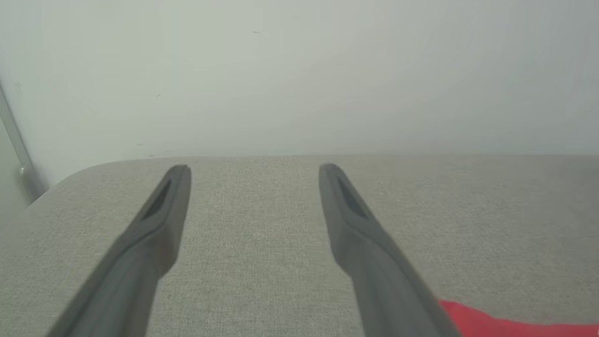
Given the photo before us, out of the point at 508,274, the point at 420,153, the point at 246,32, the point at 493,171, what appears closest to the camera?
the point at 508,274

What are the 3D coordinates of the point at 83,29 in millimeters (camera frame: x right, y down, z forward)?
(-414, -267, 564)

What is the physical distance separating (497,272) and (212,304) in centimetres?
23.5

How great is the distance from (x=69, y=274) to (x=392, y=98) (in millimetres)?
592

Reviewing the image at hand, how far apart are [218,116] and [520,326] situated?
1.883 ft

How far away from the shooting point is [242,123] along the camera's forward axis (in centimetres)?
67.1

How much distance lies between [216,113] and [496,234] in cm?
52.1

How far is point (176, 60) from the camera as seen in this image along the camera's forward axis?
0.604 metres

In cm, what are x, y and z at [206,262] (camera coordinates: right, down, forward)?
(-8.4, 8.4, 29.1)

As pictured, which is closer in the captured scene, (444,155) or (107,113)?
(444,155)

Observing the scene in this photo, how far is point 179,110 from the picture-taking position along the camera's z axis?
0.656 m

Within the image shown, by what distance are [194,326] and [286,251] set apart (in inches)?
4.01

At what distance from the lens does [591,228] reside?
0.338m

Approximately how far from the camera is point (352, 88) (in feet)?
2.100

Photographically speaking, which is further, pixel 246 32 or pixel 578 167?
pixel 246 32

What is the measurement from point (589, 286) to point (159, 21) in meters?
0.680

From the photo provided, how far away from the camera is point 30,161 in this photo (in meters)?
0.713

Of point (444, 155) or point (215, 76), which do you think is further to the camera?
point (215, 76)

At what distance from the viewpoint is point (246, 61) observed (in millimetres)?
608

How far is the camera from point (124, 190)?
40.4 cm

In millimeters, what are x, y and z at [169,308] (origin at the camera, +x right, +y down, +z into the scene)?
(-102, 109, 249)

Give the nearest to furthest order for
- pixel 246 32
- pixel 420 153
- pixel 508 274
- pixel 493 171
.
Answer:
pixel 508 274, pixel 493 171, pixel 246 32, pixel 420 153

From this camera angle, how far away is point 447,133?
69.5 centimetres
